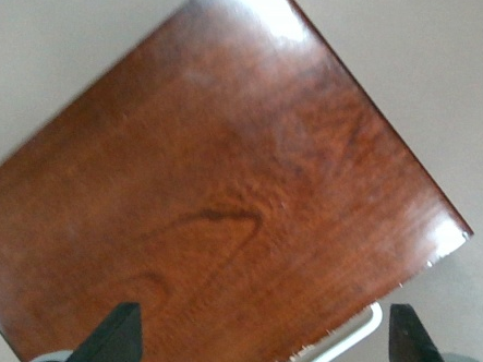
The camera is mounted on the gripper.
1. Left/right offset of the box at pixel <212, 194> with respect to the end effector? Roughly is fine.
0.05 meters left.
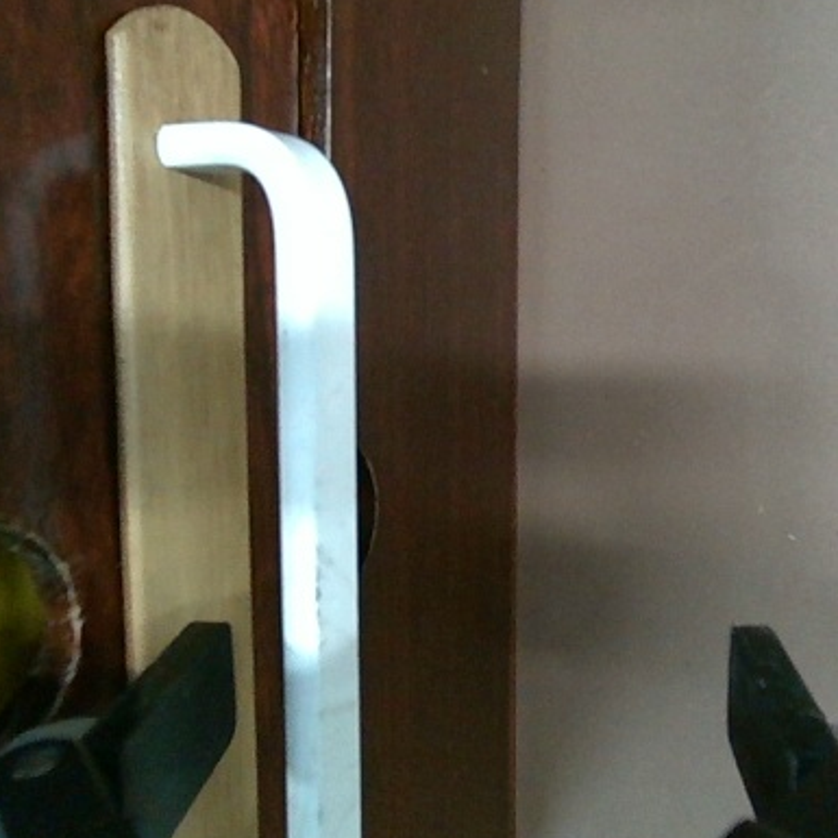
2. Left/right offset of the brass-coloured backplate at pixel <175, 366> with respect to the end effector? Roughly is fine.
0.05 meters left.
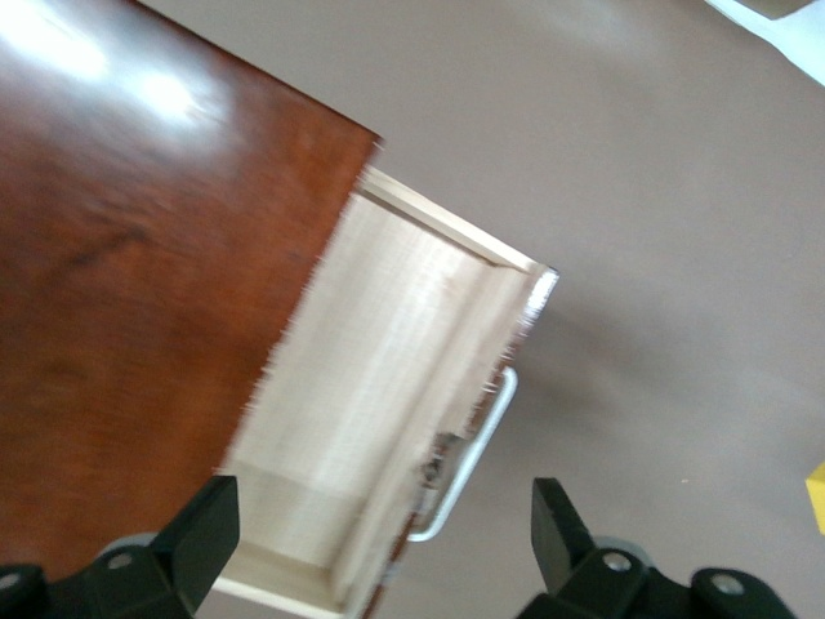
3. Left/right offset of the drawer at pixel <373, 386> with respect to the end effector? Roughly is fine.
0.03 meters left.
